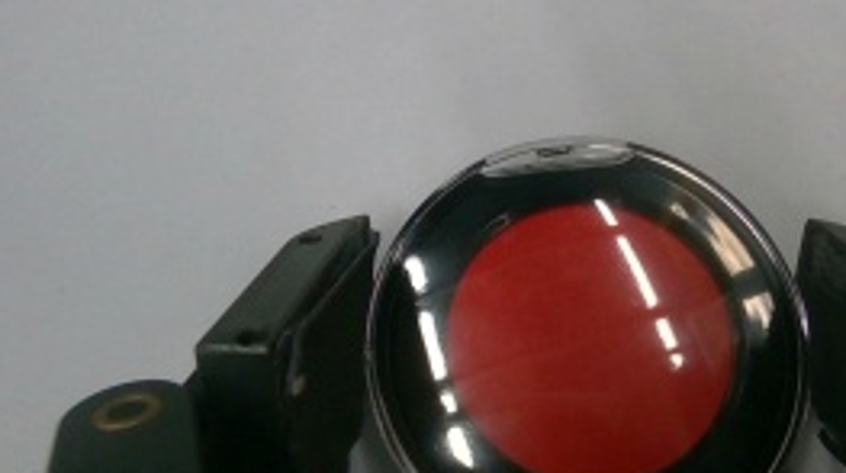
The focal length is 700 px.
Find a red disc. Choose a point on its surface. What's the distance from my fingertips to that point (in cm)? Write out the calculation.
Where the fingertips would meet: pixel (568, 271), depth ≈ 11.2 cm
Red disc: pixel (587, 349), depth ≈ 8.4 cm
Forward = object depth - fingertip depth = 8.4 - 11.2 = -2.8 cm
Right of the fingertips ≈ 0.0 cm
Down from the fingertips ≈ 0.8 cm
Total distance = sqrt(forward^2 + right^2 + down^2) = sqrt((-2.8)^2 + 0.0^2 + 0.8^2) = 2.9 cm
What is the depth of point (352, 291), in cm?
8.4
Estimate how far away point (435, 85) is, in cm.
12.3
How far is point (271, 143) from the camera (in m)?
0.119
